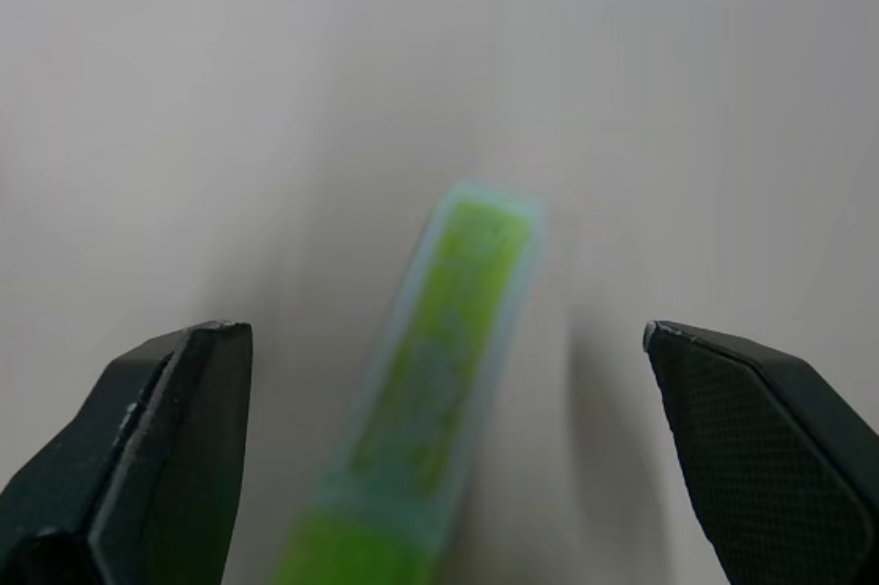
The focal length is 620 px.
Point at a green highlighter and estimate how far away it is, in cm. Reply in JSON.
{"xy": [354, 577], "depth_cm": 9.6}
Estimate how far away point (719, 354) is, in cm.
8.0
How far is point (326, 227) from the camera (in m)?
0.138
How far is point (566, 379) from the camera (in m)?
0.119
